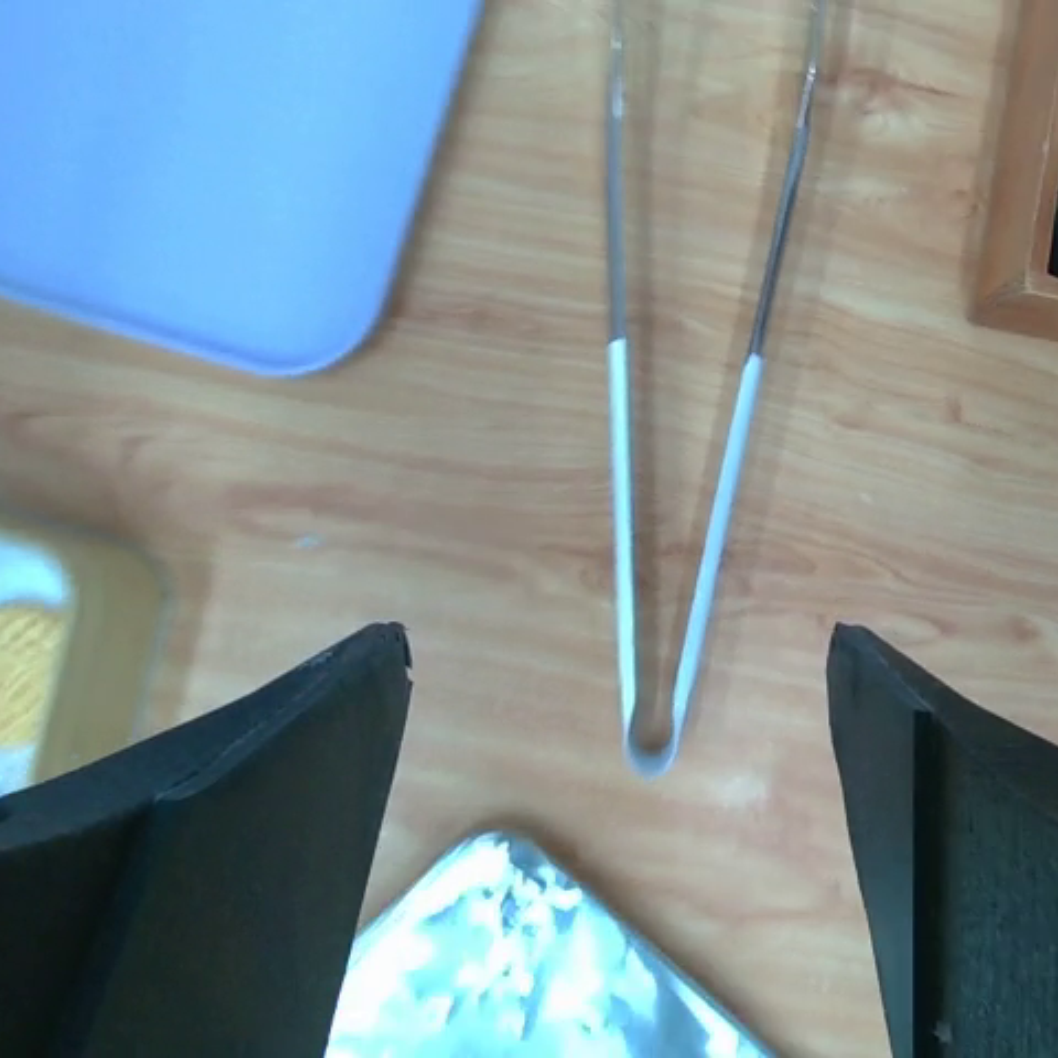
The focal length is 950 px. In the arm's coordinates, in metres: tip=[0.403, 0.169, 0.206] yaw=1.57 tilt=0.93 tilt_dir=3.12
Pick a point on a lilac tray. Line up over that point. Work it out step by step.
Lilac tray: pixel (137, 164)
Where the gripper would land: (619, 614)
Offset right in the image ≈ -0.173 m
Offset up in the image ≈ 0.160 m
Image right, in the arm's axes = (cos(yaw), sin(yaw)) = (cos(1.57), sin(1.57)) = (0.001, 1.000)
Image up, in the arm's axes = (-sin(yaw), cos(yaw)) = (-1.000, 0.001)
Move = offset right × image right + offset up × image up = -0.173 × (0.001, 1.000) + 0.160 × (-1.000, 0.001) = (-0.160, -0.173) m
Goal = tip + move = (0.403, 0.169) + (-0.160, -0.173) = (0.243, -0.004) m
Distance to move = √((-0.160)² + (-0.173)²) = 0.236 m
Already lined up (within 0.02 m)? 0.236 ≥ 0.02, so no
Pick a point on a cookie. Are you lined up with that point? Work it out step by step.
Cookie: pixel (3, 655)
Where the gripper would land: (619, 614)
Offset right in the image ≈ -0.207 m
Offset up in the image ≈ -0.014 m
Image right, in the arm's axes = (cos(yaw), sin(yaw)) = (cos(1.57), sin(1.57)) = (0.001, 1.000)
Image up, in the arm's axes = (-sin(yaw), cos(yaw)) = (-1.000, 0.001)
Move = offset right × image right + offset up × image up = -0.207 × (0.001, 1.000) + (-0.014) × (-1.000, 0.001) = (0.014, -0.207) m
Goal = tip + move = (0.403, 0.169) + (0.014, -0.207) = (0.417, -0.038) m
Distance to move = √(0.014² + (-0.207)²) = 0.207 m
Lined up (within 0.02 m)? 0.207 ≥ 0.02, so no
